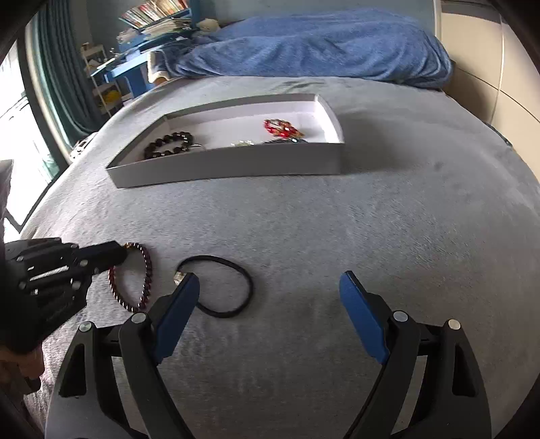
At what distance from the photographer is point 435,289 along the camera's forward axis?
110 mm

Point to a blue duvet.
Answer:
(321, 44)

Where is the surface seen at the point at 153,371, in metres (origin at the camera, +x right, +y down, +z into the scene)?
(-0.034, 0.045, 0.043)

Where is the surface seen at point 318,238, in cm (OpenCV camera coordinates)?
(3.9, 1.3, 15.4)

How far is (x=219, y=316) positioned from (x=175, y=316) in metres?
0.047

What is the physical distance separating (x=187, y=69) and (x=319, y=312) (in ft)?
3.376

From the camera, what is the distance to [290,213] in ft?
0.570

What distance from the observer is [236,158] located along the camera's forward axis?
19.4cm

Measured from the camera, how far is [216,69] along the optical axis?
2.347ft

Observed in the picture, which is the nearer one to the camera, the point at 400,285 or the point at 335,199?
the point at 400,285

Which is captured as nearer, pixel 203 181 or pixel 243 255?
pixel 243 255

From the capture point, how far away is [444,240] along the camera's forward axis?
0.133 m

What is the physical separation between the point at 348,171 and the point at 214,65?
0.870 metres

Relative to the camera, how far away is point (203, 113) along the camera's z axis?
33.1 centimetres

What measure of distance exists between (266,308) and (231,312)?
23mm

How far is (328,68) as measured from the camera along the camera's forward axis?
0.618m

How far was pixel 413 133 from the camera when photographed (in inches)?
10.33

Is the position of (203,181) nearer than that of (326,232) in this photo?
No
